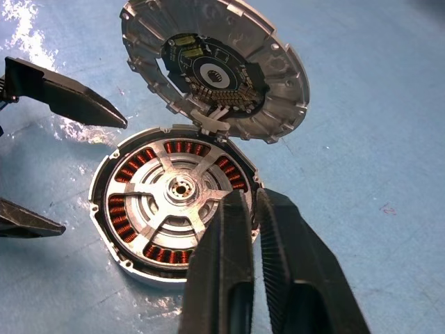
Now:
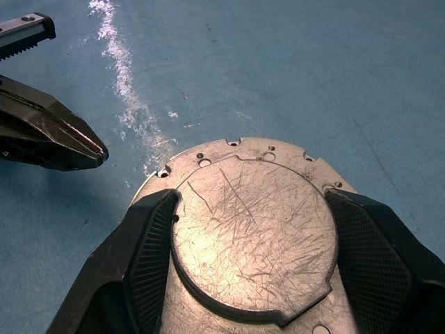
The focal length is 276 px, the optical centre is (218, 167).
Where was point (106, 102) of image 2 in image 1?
hidden
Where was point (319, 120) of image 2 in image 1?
hidden
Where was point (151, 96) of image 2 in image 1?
hidden
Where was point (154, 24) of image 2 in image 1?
[83, 25]
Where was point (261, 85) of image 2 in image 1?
hidden
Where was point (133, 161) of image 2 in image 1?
[84, 152]
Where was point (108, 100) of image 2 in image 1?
hidden
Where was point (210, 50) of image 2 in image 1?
hidden
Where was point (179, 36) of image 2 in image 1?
[109, 37]
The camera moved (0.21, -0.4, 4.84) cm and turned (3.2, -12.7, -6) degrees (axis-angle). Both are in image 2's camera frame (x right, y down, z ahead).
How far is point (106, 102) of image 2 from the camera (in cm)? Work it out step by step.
Match in image 1: hidden, so can't triangulate
Depth ~ 19.8 cm
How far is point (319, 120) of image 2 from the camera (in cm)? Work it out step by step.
Match in image 1: hidden, so can't triangulate
Depth ~ 20.2 cm
